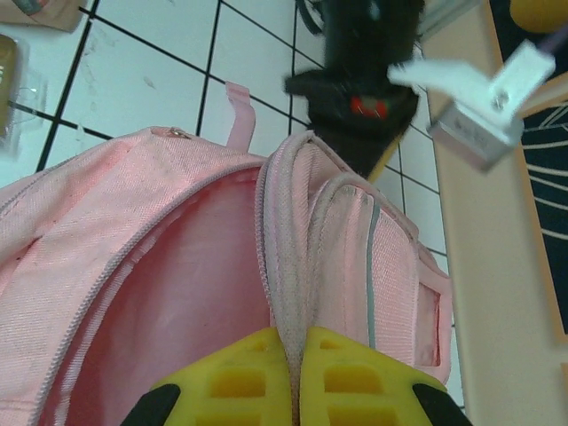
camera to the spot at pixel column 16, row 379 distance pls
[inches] about 4.4 inches
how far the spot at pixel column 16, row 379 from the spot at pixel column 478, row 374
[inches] about 20.8 inches
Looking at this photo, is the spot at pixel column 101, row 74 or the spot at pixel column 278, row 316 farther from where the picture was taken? the spot at pixel column 101, row 74
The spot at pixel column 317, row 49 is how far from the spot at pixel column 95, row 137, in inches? about 12.2 inches
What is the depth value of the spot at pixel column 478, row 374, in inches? about 18.6 inches
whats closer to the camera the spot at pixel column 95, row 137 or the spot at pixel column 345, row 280 the spot at pixel column 345, row 280
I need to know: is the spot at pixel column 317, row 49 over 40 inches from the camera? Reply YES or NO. NO
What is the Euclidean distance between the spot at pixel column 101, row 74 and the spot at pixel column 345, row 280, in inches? about 9.8 inches
